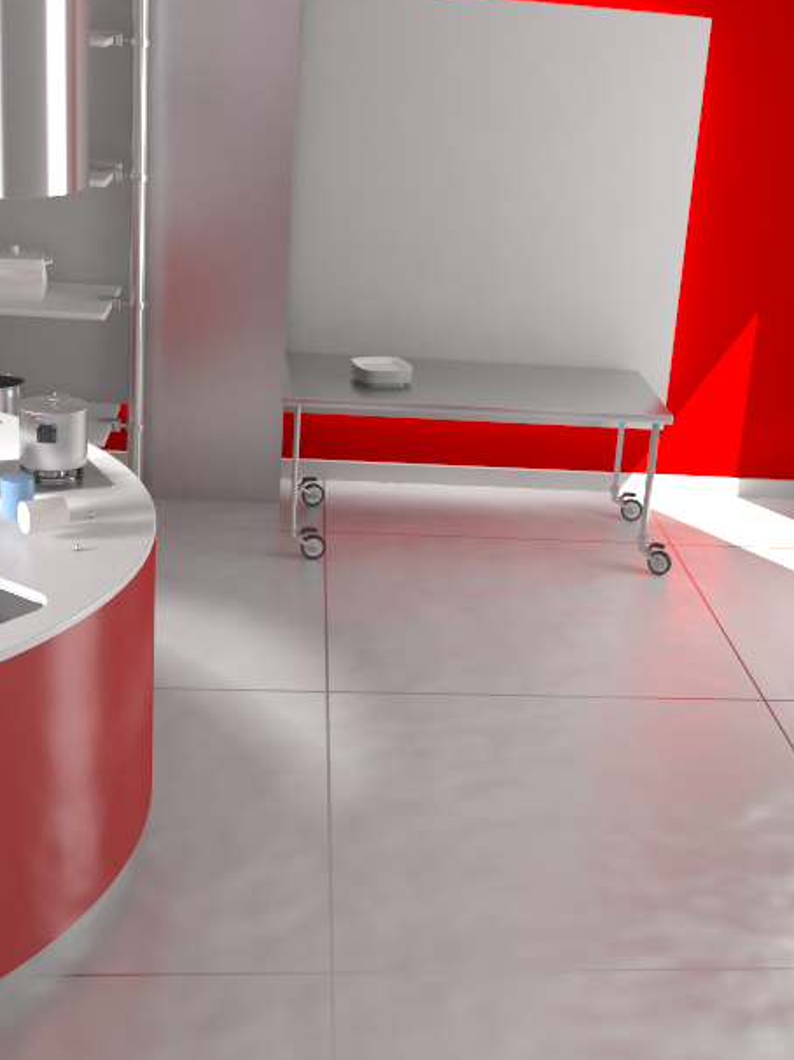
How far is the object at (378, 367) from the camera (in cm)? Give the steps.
Opposite edges: (351, 363), (412, 371)
Real span ≈ 24.7 cm
Apparent span = √((412 − 351)² + (371 − 363)²) = 62 px
Focal length ≈ 1550 px
Distance = focal length × real span / apparent span = 1550 × 24.7 / 62 = 617.5 cm
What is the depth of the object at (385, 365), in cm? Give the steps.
Opposite edges: (351, 359), (412, 369)
Real span ≈ 25.0 cm
Apparent span = √((412 − 351)² + (369 − 359)²) = 62 px
Distance = focal length × real span / apparent span = 1550 × 25.0 / 62 = 625.0 cm
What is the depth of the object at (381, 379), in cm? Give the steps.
Opposite edges: (352, 377), (411, 379)
Real span ≈ 24.2 cm
Apparent span = √((411 − 352)² + (379 − 377)²) = 59 px
Distance = focal length × real span / apparent span = 1550 × 24.2 / 59 = 635.8 cm
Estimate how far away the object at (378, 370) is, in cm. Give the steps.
Opposite edges: (352, 368), (411, 371)
Real span ≈ 24.3 cm
Apparent span = √((411 − 352)² + (371 − 368)²) = 59 px
Distance = focal length × real span / apparent span = 1550 × 24.3 / 59 = 638.4 cm
